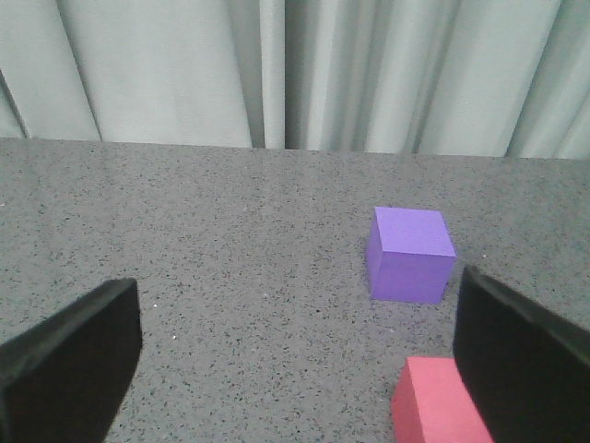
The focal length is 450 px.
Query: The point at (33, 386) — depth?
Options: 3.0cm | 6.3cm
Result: 6.3cm
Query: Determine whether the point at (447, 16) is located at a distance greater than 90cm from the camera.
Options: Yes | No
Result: No
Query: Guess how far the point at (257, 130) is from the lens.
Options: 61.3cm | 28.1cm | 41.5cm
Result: 61.3cm
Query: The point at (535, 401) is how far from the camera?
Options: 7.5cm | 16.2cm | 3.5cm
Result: 7.5cm
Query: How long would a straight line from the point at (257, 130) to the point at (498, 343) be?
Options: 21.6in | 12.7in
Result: 21.6in
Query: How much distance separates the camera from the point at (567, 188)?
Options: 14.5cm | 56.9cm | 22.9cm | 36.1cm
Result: 56.9cm
